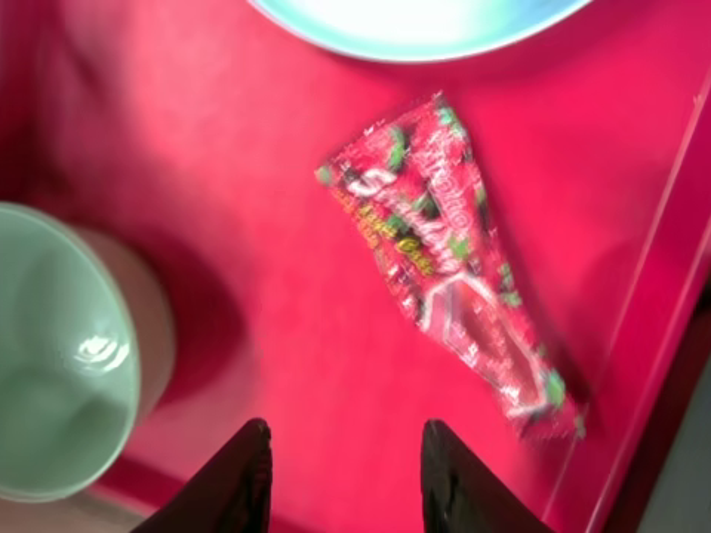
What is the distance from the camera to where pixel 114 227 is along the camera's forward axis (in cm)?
22.1

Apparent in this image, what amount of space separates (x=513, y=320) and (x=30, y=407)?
221mm

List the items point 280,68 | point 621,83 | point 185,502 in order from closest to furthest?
1. point 185,502
2. point 621,83
3. point 280,68

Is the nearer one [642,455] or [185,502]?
[185,502]

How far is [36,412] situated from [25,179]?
0.111 m

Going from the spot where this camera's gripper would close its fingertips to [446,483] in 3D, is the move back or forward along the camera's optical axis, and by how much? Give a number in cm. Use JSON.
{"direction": "back", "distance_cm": 2.3}

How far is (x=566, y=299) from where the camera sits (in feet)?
0.614

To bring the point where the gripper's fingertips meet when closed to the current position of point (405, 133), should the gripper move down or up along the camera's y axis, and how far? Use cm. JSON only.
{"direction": "up", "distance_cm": 8.5}

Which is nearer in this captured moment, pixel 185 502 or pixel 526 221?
pixel 185 502

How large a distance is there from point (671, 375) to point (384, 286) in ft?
0.359

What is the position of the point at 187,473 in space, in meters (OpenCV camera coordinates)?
(-0.082, 0.100, 0.231)

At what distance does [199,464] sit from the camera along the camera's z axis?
229 mm

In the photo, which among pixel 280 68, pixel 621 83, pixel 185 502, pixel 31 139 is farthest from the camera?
pixel 31 139

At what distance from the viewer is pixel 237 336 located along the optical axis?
0.216 meters

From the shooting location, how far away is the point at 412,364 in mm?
202

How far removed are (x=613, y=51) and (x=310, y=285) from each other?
14.5cm

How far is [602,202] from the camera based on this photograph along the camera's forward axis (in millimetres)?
181

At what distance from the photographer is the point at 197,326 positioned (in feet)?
0.719

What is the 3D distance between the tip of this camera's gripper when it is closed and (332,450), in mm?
129

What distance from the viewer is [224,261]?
0.213m

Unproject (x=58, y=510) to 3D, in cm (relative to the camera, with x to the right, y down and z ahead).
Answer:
(-15.8, 13.0, 25.1)

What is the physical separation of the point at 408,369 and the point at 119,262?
0.129m

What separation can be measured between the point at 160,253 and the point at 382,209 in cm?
10.6

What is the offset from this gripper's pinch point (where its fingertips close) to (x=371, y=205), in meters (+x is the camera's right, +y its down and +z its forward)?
(0.008, -0.058, 0.093)

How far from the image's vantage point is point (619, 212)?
180mm

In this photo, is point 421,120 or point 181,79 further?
point 181,79

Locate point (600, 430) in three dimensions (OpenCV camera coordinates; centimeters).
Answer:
(9.3, 6.2, 18.4)
